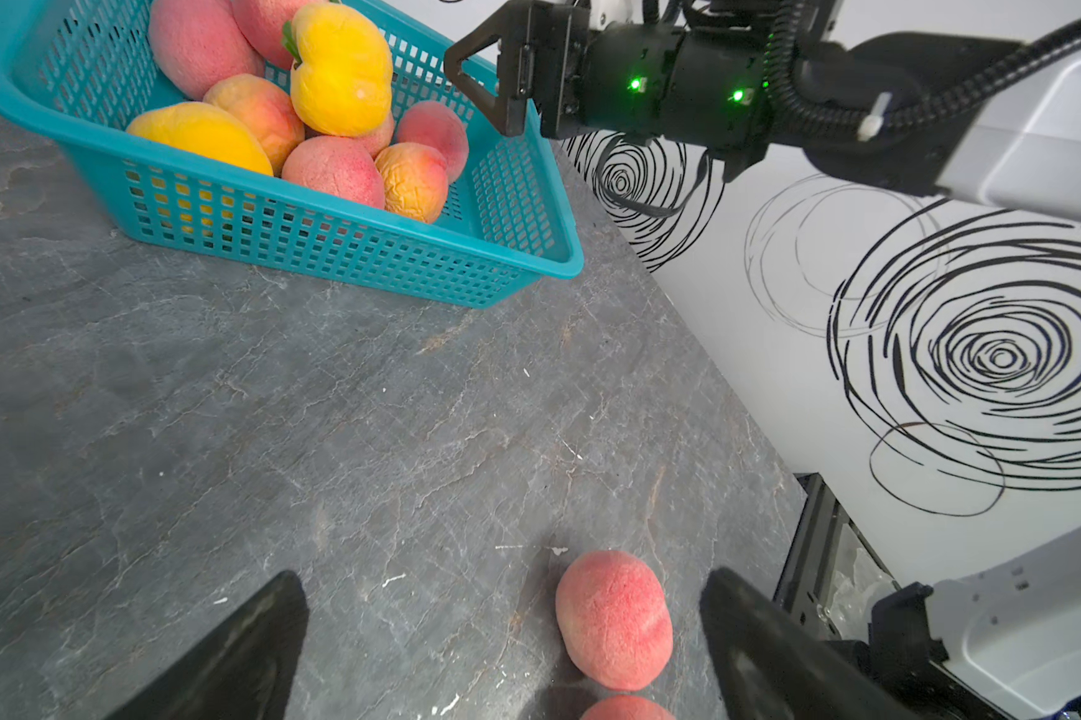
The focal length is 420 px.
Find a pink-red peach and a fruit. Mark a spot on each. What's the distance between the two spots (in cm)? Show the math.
Pink-red peach: pixel (612, 609), depth ≈ 26.5 cm
Fruit: pixel (201, 47), depth ≈ 30.3 cm
Difference across the image ≈ 46.1 cm
Depth difference = 30.3 - 26.5 = 3.8 cm
Straight-line distance = √(difference across the image² + depth difference²) = √(46.1² + 3.8²) = 46.3 cm
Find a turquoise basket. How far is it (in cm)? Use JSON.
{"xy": [56, 53], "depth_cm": 21.3}
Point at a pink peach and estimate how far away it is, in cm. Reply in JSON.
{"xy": [329, 164], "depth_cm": 29.7}
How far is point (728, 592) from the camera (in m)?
0.086
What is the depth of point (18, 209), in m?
0.251
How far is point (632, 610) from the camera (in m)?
0.265
